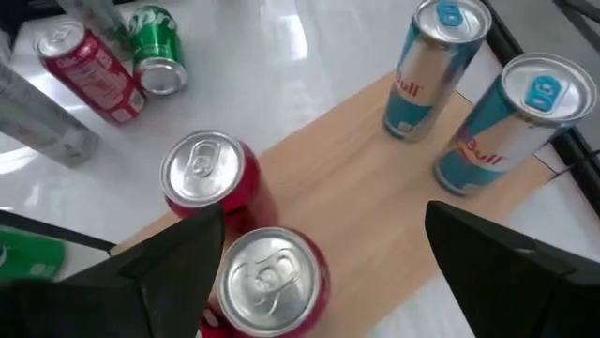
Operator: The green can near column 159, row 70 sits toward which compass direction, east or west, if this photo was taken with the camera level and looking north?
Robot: West
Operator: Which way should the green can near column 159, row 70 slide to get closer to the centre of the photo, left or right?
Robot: Right
